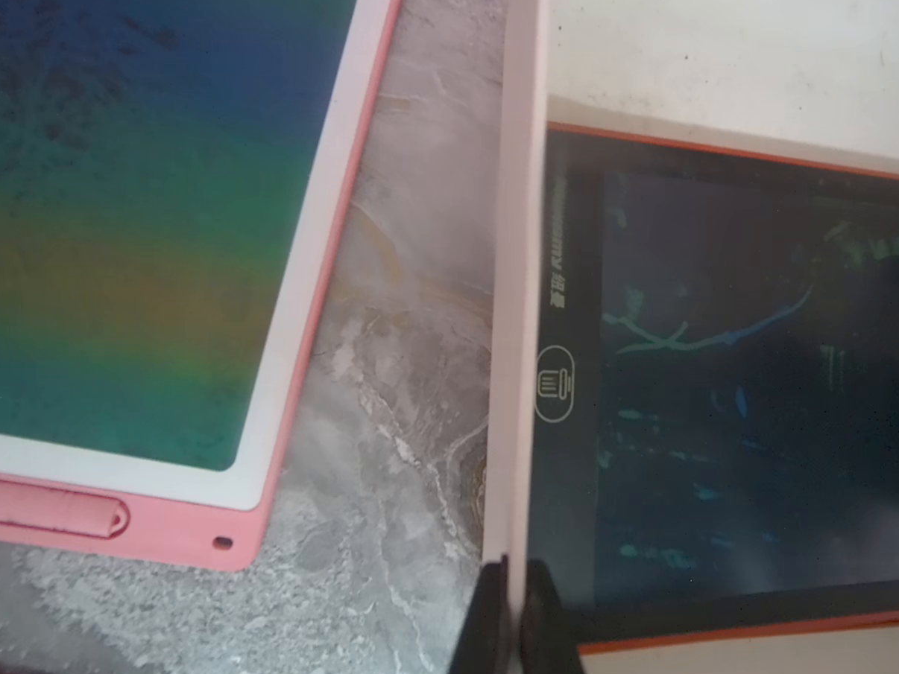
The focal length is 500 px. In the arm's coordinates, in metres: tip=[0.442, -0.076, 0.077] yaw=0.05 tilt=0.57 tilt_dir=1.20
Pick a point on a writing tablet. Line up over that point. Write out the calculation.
Writing tablet: at (812, 389)
Spot straight below the gripper: (465, 483)
Offset right in the image ≈ 0.114 m
Offset up in the image ≈ 0.025 m
Image right, in the arm's axes = (cos(yaw), sin(yaw)) = (cos(0.05), sin(0.05)) = (0.999, 0.050)
Image up, in the arm's axes = (-sin(yaw), cos(yaw)) = (-0.050, 0.999)
Move = offset right × image right + offset up × image up = 0.114 × (0.999, 0.050) + 0.025 × (-0.050, 0.999) = (0.113, 0.031) m
New position = tip + move = (0.442, -0.076) + (0.113, 0.031) = (0.555, -0.045) m
Distance to move = √(0.113² + 0.031²) = 0.117 m
Lined up to begin with (within 0.02 m)? 0.117 ≥ 0.02, so no
